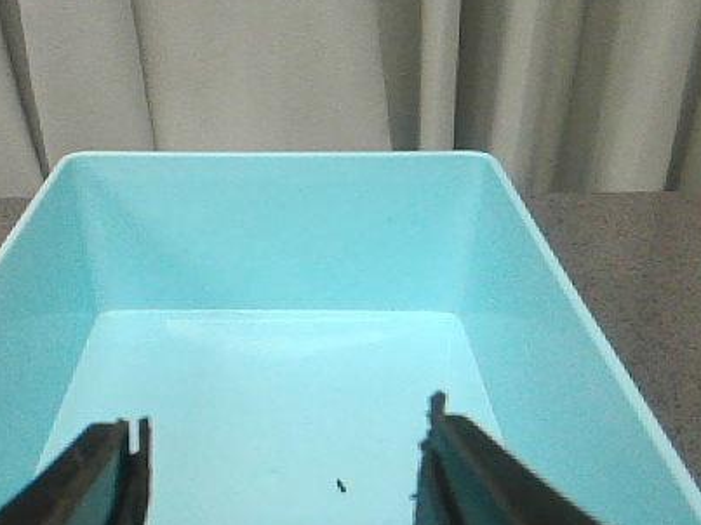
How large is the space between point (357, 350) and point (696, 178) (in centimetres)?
39.9

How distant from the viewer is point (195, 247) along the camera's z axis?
49.0 centimetres

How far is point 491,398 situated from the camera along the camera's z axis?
1.434 feet

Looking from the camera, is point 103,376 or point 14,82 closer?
point 103,376

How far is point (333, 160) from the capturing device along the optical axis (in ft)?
1.551

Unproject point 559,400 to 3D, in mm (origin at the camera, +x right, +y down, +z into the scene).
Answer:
(80, 54, 341)

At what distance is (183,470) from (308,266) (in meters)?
0.157

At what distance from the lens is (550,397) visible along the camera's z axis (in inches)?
13.78

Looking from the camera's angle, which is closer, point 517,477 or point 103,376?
point 517,477

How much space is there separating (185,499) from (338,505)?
0.221 ft

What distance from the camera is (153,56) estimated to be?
63.8cm

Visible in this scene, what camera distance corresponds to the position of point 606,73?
2.273 feet

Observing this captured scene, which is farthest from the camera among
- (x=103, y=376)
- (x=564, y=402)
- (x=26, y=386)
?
(x=103, y=376)

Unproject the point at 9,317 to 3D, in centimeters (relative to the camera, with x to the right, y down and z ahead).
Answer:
(-14.6, 2.3, 35.5)

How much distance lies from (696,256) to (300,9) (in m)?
0.323

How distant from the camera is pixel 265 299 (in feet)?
1.672

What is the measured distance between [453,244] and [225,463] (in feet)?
0.622

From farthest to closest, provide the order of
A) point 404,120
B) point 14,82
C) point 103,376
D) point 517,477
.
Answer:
point 404,120 > point 14,82 > point 103,376 > point 517,477

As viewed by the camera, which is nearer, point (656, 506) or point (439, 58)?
point (656, 506)

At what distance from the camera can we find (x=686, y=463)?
16.16 inches

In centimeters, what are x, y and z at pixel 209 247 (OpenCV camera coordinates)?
(-8.2, -0.9, 49.1)

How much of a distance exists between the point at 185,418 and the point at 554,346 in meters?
0.183

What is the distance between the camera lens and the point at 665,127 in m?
0.697
